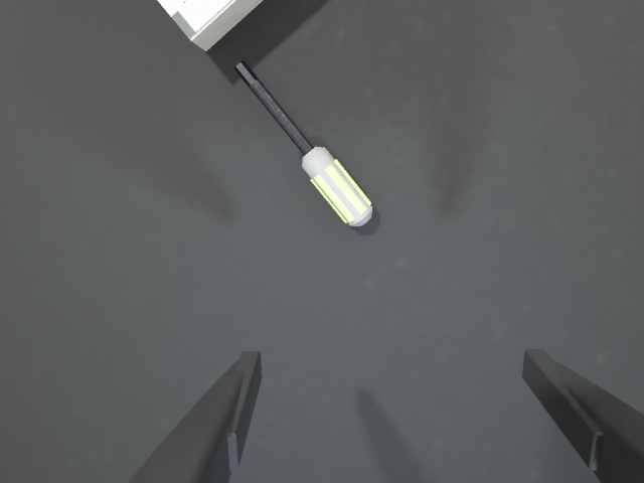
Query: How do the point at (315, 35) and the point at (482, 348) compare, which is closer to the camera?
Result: The closer one is the point at (315, 35).
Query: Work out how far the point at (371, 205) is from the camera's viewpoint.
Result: The camera is 22.5cm from the point at (371, 205).
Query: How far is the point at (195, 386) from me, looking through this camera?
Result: About 24.6cm from the camera.
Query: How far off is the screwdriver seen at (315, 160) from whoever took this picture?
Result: 20.7cm, roughly.
